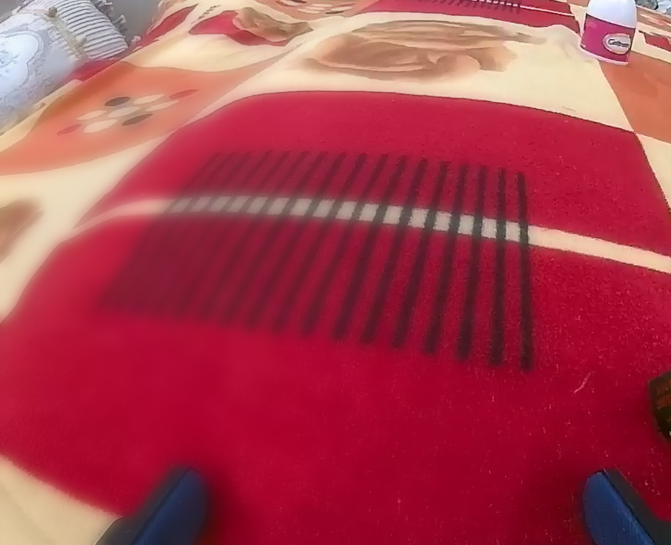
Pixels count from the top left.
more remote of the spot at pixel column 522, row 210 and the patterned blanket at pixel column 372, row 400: the spot at pixel column 522, row 210
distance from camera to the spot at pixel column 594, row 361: 12.0 cm
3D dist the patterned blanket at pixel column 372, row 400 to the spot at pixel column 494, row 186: 11.6 cm
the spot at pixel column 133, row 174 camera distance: 24.9 cm
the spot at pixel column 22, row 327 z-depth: 16.1 cm
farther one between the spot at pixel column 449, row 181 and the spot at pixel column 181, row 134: the spot at pixel column 181, row 134
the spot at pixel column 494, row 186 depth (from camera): 18.6 cm
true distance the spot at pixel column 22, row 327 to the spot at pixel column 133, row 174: 11.9 cm
